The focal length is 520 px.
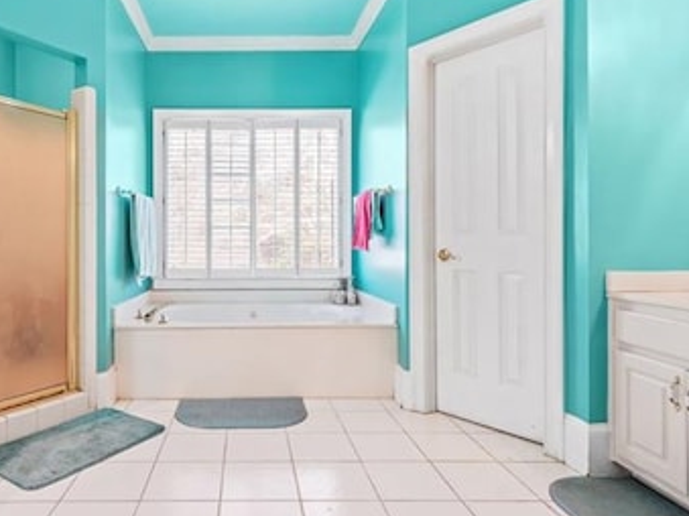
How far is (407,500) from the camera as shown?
2.14m

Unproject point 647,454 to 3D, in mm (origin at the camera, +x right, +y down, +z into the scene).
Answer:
(1135, 755, 2286)

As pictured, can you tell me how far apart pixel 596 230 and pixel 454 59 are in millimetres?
1194

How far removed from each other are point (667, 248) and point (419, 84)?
1.45 metres

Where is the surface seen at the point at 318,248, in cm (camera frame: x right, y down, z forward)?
(-26, -8, 432)

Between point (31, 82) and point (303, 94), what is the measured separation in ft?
6.95

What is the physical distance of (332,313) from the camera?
392 cm

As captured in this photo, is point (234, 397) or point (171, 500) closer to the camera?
point (171, 500)

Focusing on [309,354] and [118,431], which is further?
[309,354]

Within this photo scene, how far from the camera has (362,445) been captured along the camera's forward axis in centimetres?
263

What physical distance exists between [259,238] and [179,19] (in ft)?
5.88

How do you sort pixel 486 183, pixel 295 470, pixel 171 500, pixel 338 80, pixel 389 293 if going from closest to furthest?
1. pixel 171 500
2. pixel 295 470
3. pixel 486 183
4. pixel 389 293
5. pixel 338 80

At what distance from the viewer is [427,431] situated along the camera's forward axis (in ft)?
9.47

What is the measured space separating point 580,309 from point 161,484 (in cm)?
196

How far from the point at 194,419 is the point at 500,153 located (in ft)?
7.12

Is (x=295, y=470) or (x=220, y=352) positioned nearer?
(x=295, y=470)

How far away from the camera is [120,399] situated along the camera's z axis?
10.0ft

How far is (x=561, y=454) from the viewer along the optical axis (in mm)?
2608

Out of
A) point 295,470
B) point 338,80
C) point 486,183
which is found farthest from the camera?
point 338,80

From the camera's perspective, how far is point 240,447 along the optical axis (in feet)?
8.24

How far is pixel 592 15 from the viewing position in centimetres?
240

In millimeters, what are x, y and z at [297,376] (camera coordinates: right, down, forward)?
(-325, 748, 3304)

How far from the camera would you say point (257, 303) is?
13.6 feet
